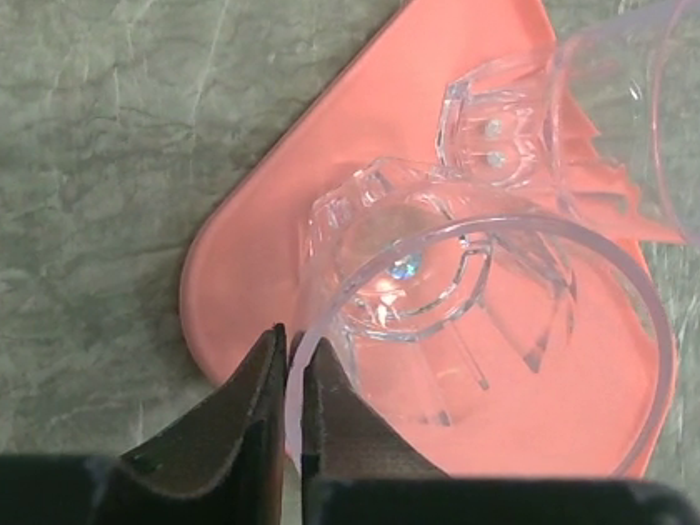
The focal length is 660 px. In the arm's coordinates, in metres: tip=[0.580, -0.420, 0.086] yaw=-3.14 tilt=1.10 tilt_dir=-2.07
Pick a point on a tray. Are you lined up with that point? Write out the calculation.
Tray: at (254, 242)
Where the gripper would land if lowered vertically: (177, 332)
Error right in the image ~ 0.021 m
Error up in the image ~ 0.026 m
Image right, in the arm's axes = (cos(yaw), sin(yaw)) = (cos(-3.14), sin(-3.14)) = (-1.000, -0.002)
Image up, in the arm's axes = (-sin(yaw), cos(yaw)) = (0.002, -1.000)
Move = error right * image right + error up * image up = 0.021 * (-1.000, -0.002) + 0.026 * (0.002, -1.000) = (-0.021, -0.026) m
New position = tip + move = (0.580, -0.420) + (-0.021, -0.026) = (0.559, -0.446) m
Distance to move = sqrt((-0.021)**2 + (-0.026)**2) = 0.033 m
Lined up (within 0.02 m)? 0.033 >= 0.02, so no
